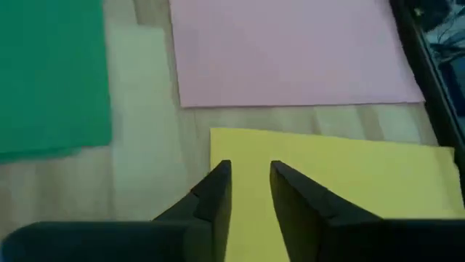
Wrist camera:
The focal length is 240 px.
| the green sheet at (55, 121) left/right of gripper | left |
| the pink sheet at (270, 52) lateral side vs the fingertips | right |
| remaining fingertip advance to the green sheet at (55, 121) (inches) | 1.4 |
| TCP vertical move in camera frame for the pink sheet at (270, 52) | up |
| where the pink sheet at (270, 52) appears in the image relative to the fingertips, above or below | above |
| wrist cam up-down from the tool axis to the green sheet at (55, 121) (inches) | 0.5 up |
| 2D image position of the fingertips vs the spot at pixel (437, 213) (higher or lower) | higher |
